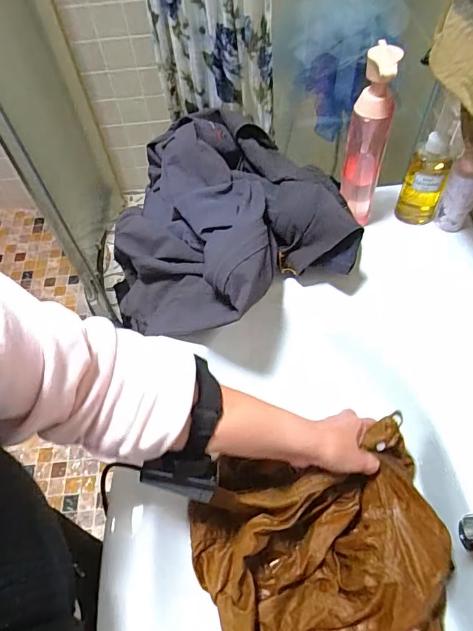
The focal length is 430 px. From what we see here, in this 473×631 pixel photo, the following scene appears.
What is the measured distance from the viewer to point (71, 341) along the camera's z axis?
0.29 metres

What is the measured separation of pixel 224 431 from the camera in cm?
38.2

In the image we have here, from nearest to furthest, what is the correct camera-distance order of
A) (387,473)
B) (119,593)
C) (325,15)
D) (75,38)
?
(119,593)
(387,473)
(325,15)
(75,38)

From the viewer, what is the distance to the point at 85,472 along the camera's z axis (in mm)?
1381

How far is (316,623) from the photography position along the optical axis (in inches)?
17.26

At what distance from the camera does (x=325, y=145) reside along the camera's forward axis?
868mm

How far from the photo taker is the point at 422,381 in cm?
59.9

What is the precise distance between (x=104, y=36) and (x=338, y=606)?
1.88 metres

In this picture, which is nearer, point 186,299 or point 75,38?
point 186,299

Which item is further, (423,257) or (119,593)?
(423,257)

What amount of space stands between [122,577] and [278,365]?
319 millimetres

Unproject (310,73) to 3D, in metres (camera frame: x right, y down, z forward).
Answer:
(0.114, -0.376, 0.675)

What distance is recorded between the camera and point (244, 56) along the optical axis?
599 millimetres

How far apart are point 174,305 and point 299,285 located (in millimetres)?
179

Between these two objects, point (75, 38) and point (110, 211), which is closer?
point (75, 38)

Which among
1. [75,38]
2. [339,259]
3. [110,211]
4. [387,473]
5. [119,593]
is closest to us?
[119,593]

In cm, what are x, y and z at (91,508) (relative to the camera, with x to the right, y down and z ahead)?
(-43.9, 58.3, 131.5)

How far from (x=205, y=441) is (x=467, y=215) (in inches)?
20.75

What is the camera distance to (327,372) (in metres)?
0.62

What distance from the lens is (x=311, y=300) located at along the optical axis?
2.036 ft

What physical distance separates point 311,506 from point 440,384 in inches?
10.48

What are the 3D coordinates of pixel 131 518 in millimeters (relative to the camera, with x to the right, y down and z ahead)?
(-110, 214, 457)

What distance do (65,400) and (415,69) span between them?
79.3 cm
